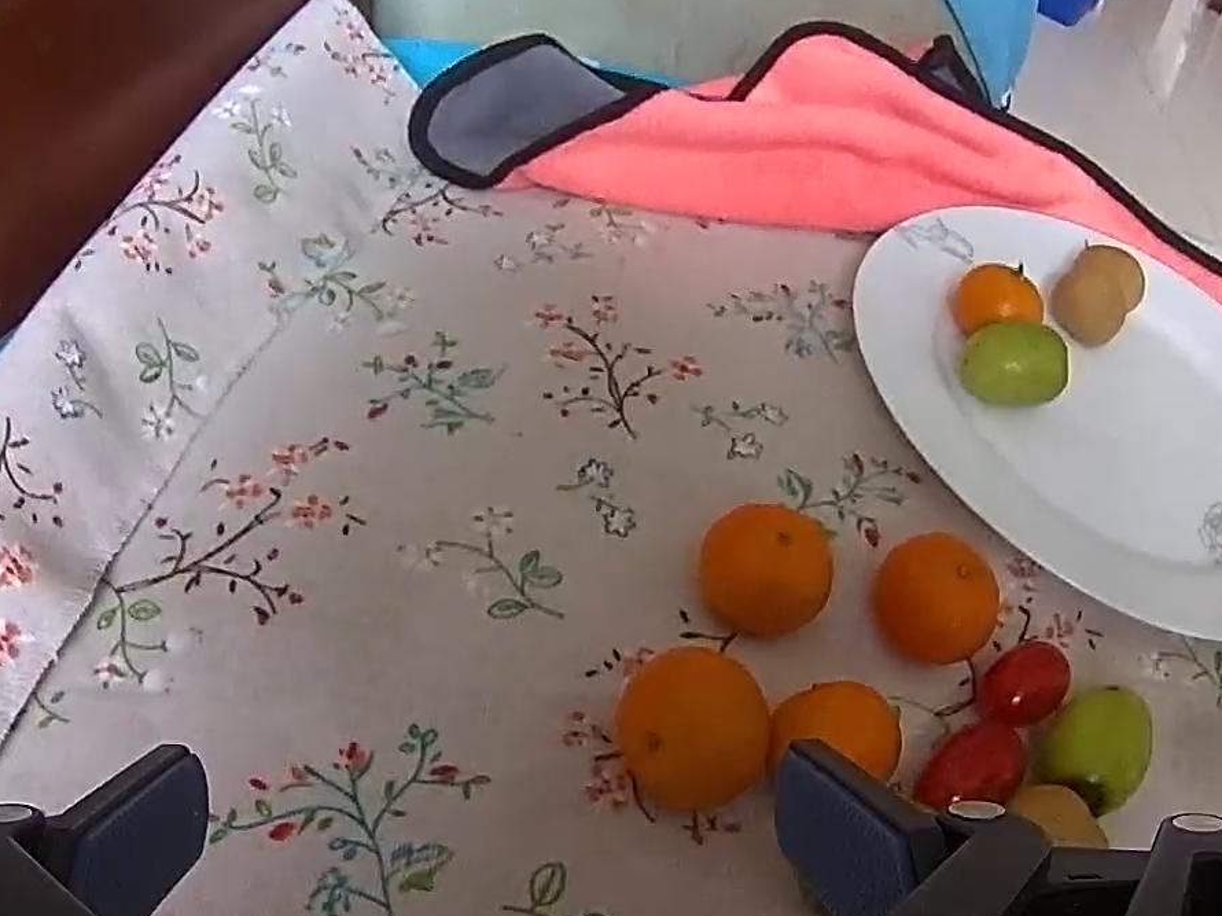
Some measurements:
**Question:** What would you say the width of the big orange @ column 694, row 736 is? Use centimeters.
**Answer:** 3.3 centimetres

**Question:** I want to know how far the green fruit @ column 1097, row 749 is from the big orange @ column 694, row 736. Use centimeters.
**Answer:** 9.9 centimetres

**Question:** From the camera, how far is the green fruit @ column 1097, row 749? Use centimeters.
**Answer:** 20.3 centimetres

**Question:** hey which is further back, the white plate or the big orange @ column 694, row 736
**Answer:** the white plate

